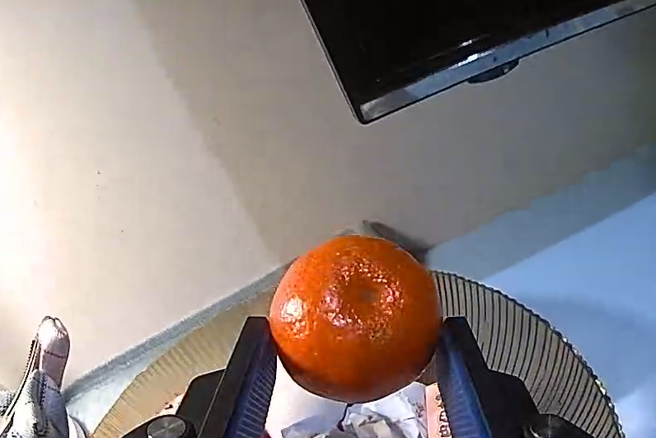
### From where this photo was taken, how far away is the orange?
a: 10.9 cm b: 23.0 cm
a

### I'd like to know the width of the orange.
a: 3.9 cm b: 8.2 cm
a

